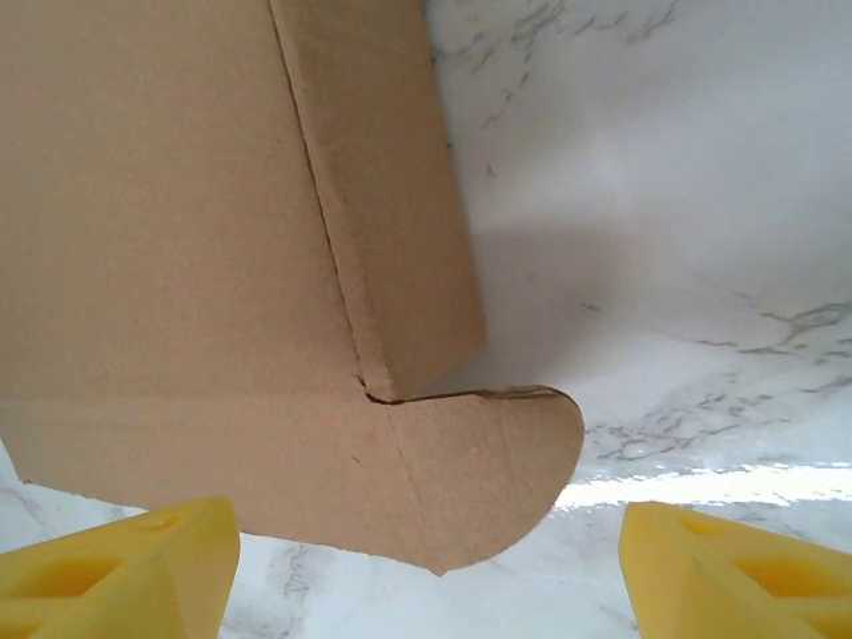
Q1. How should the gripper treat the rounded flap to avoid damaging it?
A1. Fold it gently along its crease

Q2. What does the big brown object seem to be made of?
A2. It seems to be made of cardboard.

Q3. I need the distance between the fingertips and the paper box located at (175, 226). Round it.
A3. Around 4in

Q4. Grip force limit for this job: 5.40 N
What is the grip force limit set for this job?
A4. 5.40 N

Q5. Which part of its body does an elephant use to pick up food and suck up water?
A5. An elephant uses its trunk.

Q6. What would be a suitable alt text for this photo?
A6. A brown box with a flap sticking out rests on a white marbled surface between two yellow gripper fingers.

